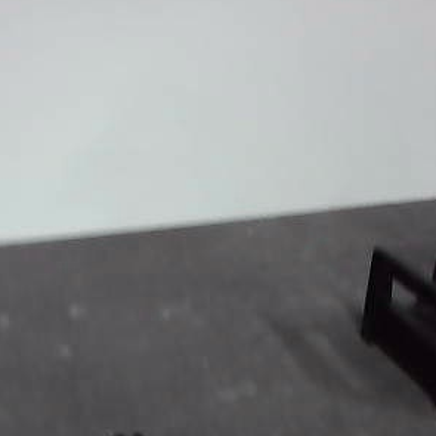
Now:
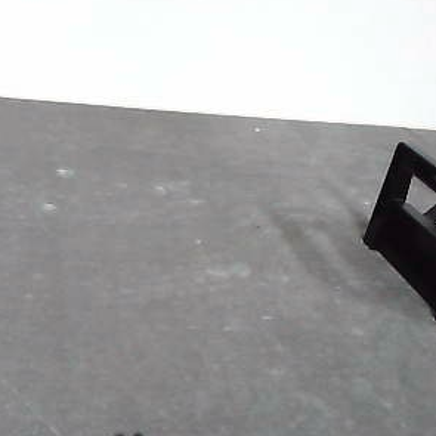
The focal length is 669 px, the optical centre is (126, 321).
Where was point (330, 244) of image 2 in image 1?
[329, 345]
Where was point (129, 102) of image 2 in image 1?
[127, 226]
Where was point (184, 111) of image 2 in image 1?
[179, 225]
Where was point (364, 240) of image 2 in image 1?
[361, 335]
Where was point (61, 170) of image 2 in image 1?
[73, 311]
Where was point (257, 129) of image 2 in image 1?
[250, 232]
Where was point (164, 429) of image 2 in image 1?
out of view
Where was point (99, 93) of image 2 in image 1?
[99, 224]
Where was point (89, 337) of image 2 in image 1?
out of view
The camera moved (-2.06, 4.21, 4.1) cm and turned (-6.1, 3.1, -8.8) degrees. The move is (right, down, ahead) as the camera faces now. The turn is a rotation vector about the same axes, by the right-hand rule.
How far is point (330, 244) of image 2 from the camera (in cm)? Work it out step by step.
Match in image 1: (329, 345)
Lens distortion: small
Without the rotation = (329, 345) rotated by (6.1, -3.1, 8.8) degrees = (290, 302)
Shift in y = 302 − 244 = 58 px
Pixels from centre = 302 − 321 = -19 px
Depth = (focal length × move down − pixels from centre × move ahead) ÷ shift = (669 × 4.21 − (-19) × 4.1) ÷ 58 = (2816.49 − (-77.9)) ÷ 58 = 2894.39 ÷ 58 = 49.9 cm
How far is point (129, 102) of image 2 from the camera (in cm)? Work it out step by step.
Match in image 1: (127, 226)
Lens distortion: small
Without the rotation = (127, 226) rotated by (6.1, -3.1, 8.8) degrees = (111, 151)
Shift in y = 151 − 102 = 49 px
Pixels from centre = 151 − 321 = -170 px
Depth = (focal length × move down − pixels from centre × move ahead) ÷ shift = (669 × 4.21 − (-170) × 4.1) ÷ 49 = (2816.49 − (-697)) ÷ 49 = 3513.49 ÷ 49 = 71.7 cm
